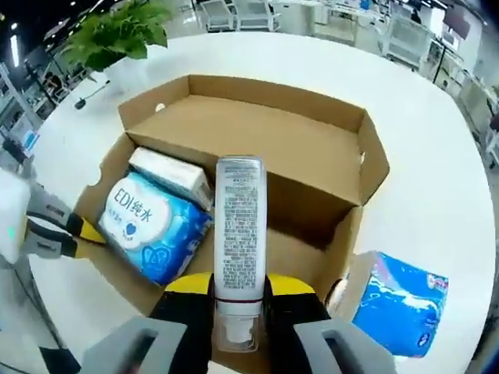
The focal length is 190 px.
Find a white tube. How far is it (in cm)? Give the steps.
Pixel: (241, 176)
Edge pixels: (215, 253), (265, 254)
Span in the image = √((265 - 215)² + (254 - 253)²) = 50 px
Real span ≈ 2.7 cm
Depth = focal length × real span / span in the image = 190 × 2.7 / 50 = 10.3 cm
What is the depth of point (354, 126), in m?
0.217
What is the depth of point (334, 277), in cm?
11.2
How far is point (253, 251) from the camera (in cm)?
9.7
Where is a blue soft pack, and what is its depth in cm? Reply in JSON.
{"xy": [158, 228], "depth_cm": 18.1}
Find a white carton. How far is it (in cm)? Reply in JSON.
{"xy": [183, 178], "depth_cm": 20.0}
